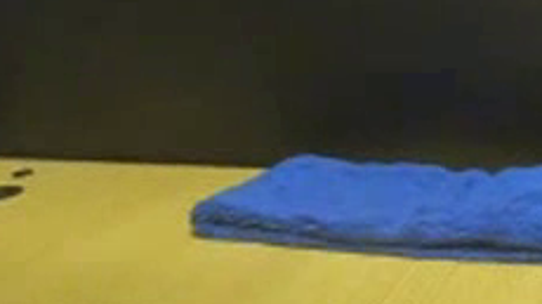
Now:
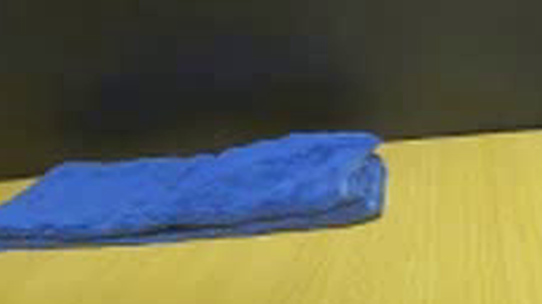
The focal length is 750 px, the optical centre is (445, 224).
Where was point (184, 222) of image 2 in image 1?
[494, 237]
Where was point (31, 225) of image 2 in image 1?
[286, 216]
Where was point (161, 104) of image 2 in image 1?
[458, 105]
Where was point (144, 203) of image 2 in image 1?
[437, 210]
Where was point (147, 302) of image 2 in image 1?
out of view
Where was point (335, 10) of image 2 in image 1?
out of view
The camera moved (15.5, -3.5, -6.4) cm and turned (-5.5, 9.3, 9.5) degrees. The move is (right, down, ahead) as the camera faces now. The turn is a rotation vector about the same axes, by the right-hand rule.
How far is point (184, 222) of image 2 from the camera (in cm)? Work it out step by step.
Match in image 1: (494, 237)
Lens distortion: too large to triangulate
Estimated depth ≈ 57.0 cm
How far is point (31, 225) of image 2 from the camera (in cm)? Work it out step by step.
Match in image 1: (286, 216)
Lens distortion: too large to triangulate
Estimated depth ≈ 58.7 cm
